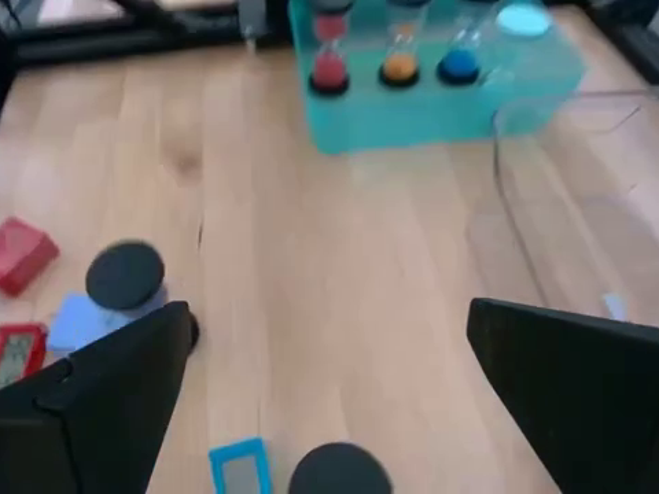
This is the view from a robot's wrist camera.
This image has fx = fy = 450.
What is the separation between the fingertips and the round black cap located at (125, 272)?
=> about 19.1 cm
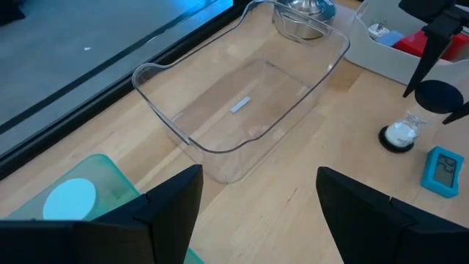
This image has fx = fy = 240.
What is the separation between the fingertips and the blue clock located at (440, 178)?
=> about 32.2 cm
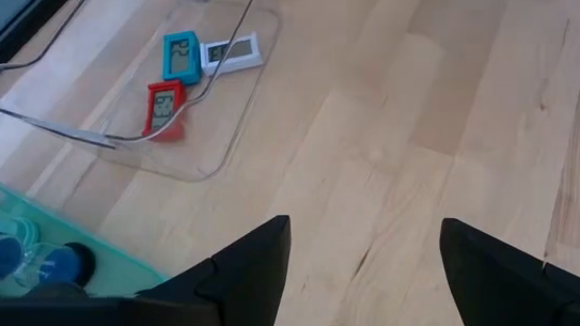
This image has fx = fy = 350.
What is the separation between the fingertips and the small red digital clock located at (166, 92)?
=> about 32.8 cm
